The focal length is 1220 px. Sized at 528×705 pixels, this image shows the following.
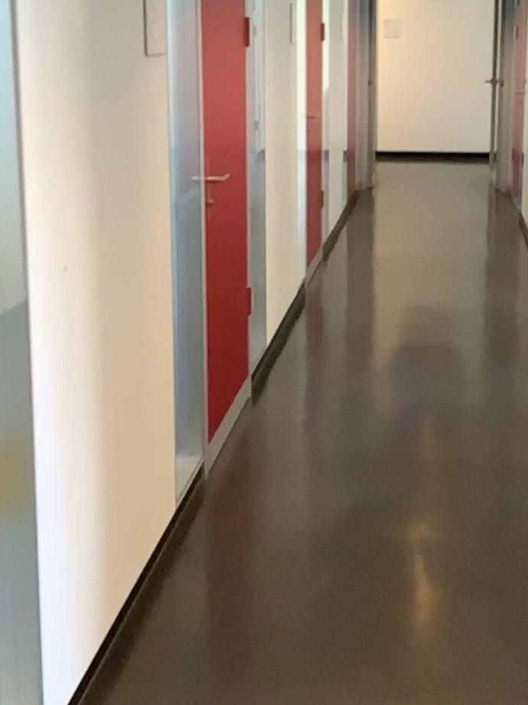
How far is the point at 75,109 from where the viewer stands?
276 cm

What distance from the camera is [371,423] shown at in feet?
16.0

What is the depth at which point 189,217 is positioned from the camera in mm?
3999

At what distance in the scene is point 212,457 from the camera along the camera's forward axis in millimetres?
4448

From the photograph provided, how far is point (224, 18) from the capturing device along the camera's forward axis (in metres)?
4.16

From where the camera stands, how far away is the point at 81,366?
290 centimetres

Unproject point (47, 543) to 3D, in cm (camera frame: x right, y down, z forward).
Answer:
(-47, 41, 275)

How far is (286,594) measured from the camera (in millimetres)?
3477

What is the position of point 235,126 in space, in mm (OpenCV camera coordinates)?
(-104, -814, 4371)

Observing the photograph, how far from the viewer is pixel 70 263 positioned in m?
2.80

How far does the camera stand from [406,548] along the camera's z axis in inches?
147
